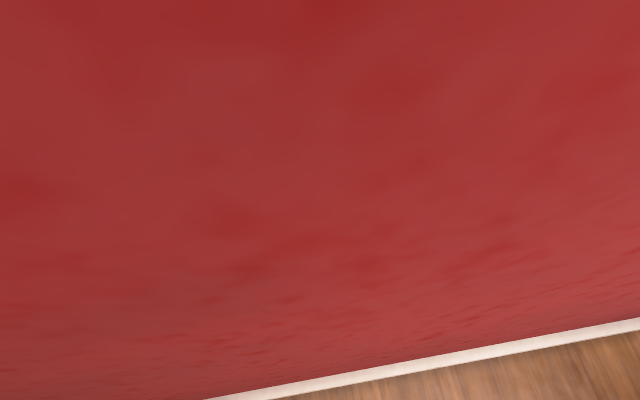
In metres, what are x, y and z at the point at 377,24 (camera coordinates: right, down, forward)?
(0.020, -0.060, 0.126)

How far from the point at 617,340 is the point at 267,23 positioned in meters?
1.920

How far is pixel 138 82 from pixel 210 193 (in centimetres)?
7.9

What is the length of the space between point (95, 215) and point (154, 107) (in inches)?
3.67

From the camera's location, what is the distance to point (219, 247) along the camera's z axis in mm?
261

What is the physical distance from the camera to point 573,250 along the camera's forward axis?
0.422 metres

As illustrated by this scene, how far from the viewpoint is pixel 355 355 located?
3.220 ft

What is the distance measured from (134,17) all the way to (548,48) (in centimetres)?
15.3

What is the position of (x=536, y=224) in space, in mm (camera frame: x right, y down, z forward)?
(192, 22, 326)

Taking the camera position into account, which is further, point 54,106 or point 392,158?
point 392,158

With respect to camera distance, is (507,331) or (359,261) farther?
(507,331)

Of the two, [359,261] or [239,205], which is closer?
[239,205]

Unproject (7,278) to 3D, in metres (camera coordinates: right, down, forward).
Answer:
(-0.211, 0.053, 0.249)

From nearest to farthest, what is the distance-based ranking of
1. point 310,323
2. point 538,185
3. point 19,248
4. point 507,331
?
point 19,248, point 538,185, point 310,323, point 507,331

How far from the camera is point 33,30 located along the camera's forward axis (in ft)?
0.359

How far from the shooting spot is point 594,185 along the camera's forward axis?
10.77 inches

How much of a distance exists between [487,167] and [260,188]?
0.137 meters

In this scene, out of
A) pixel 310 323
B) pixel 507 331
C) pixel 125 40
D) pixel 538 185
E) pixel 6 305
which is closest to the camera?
pixel 125 40

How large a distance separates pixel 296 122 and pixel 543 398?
171.4 cm

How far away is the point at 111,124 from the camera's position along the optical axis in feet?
0.479

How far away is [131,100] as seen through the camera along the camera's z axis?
5.41 inches

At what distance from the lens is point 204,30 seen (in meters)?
0.118

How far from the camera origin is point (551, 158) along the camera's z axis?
0.227 m
